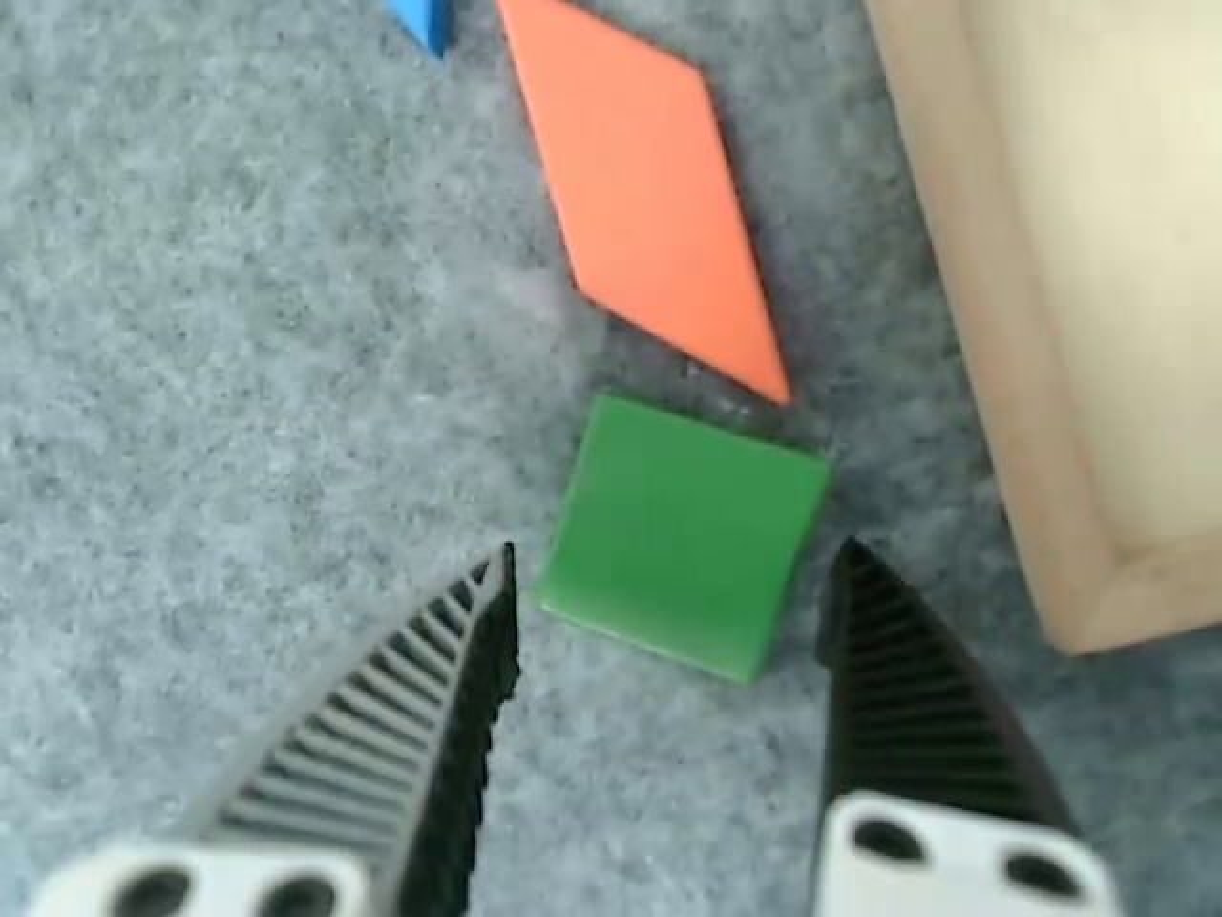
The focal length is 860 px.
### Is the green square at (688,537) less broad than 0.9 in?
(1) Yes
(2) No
(2)

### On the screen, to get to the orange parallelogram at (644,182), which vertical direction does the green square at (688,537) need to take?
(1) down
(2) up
(2)

